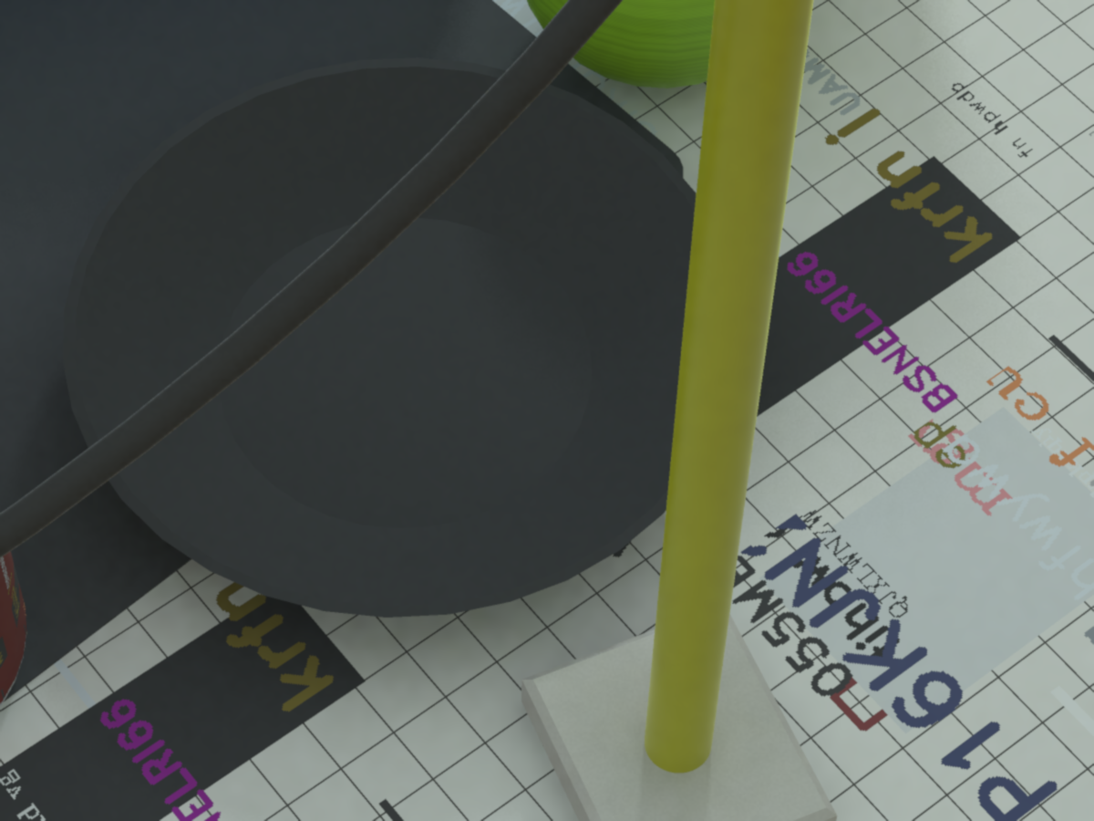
I'm trying to tell which is farther from the camera, point <686, 724> or point <865, 349>.

Point <865, 349> lies farther out.

How far into the scene is the plate @ <421, 369>, counting from the camera? No need to be exact.

It's roughly 30 in from the lens.

From the camera, how far is point <193, 121>? No need to be exact.

The depth is 31 in.

How far off is point <344, 563> from whoever took this picture? No need to be exact.

Close to 28 in.

how far away is the plate @ <421, 369> from point <629, 493>
No need to be exact.

Approximately 3 in.

depth of point <322, 347>
No need to be exact.

It's 30 in away.

What is the Euclidean distance between point <1075, 410> and point <344, 563>? No need to be exact.

Looks like 8 in.

camera to point <1075, 410> distance pls
No need to be exact.

Its depth is about 30 in.

